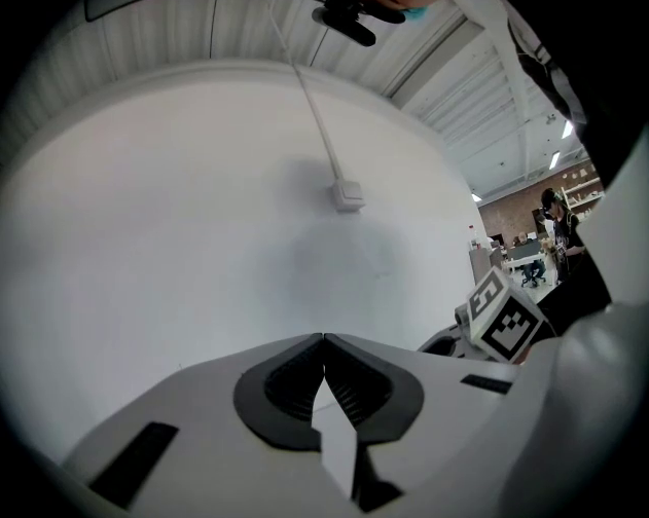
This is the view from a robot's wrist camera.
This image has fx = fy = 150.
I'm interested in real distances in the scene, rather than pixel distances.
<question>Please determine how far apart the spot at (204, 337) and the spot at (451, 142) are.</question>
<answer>about 318.6 cm</answer>
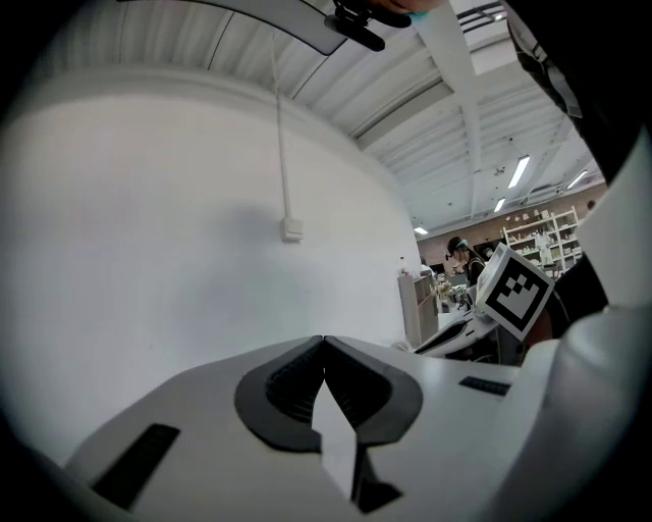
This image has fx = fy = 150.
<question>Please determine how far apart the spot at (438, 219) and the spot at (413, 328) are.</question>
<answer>about 477.0 cm</answer>
